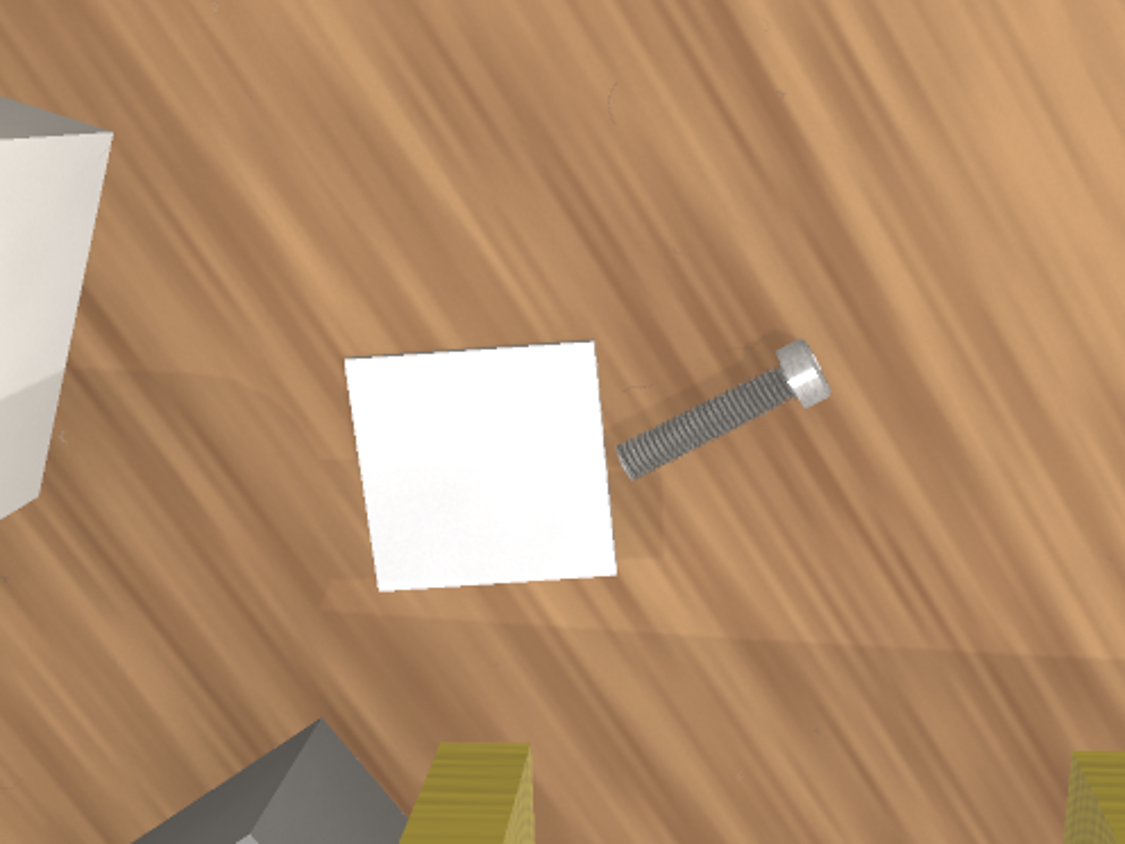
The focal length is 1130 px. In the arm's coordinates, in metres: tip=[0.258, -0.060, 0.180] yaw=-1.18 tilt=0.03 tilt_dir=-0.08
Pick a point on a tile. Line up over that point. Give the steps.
Tile: at (484, 463)
Spot straight below the gripper: (762, 520)
Gap right in the image ≈ -0.055 m
Gap up in the image ≈ 0.013 m
Image right, in the arm's axes = (cos(yaw), sin(yaw)) = (cos(-1.18), sin(-1.18)) = (0.381, -0.925)
Image up, in the arm's axes = (-sin(yaw), cos(yaw)) = (0.925, 0.381)
Move = gap right · image right + gap up · image up = -0.055 · (0.381, -0.925) + 0.013 · (0.925, 0.381) = (-0.009, 0.056) m
Goal = tip + move = (0.258, -0.060) + (-0.009, 0.056) = (0.249, -0.004) m
Distance to move = √((-0.009)² + 0.056²) = 0.057 m
Lined up before moving (within 0.02 m)? 0.057 ≥ 0.02, so no
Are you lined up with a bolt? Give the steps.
Bolt: at (726, 411)
Spot straight below the gripper: (762, 520)
Gap right in the image ≈ -0.007 m
Gap up in the image ≈ 0.026 m
Image right, in the arm's axes = (cos(yaw), sin(yaw)) = (cos(-1.18), sin(-1.18)) = (0.381, -0.925)
Image up, in the arm's axes = (-sin(yaw), cos(yaw)) = (0.925, 0.381)
Move = gap right · image right + gap up · image up = -0.007 · (0.381, -0.925) + 0.026 · (0.925, 0.381) = (0.021, 0.016) m
Goal = tip + move = (0.258, -0.060) + (0.021, 0.016) = (0.279, -0.044) m
Distance to move = √(0.021² + 0.016²) = 0.026 m
Lined up (within 0.02 m)? 0.026 ≥ 0.02, so no
